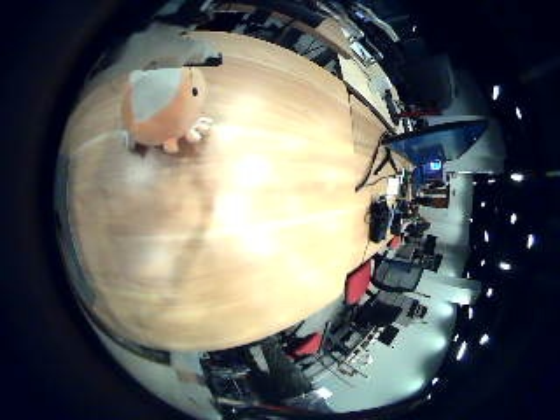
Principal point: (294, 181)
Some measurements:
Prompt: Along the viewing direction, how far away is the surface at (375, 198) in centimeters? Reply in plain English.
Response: The distance between the lens and the surface at (375, 198) is 55 centimeters.

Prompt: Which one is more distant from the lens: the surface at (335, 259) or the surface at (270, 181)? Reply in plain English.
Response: As for the surface at (335, 259) and the surface at (270, 181), the farther away is the surface at (335, 259).

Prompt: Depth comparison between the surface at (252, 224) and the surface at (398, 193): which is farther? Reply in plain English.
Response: Of the surface at (252, 224) and the surface at (398, 193), the more remote from the camera is the surface at (398, 193).

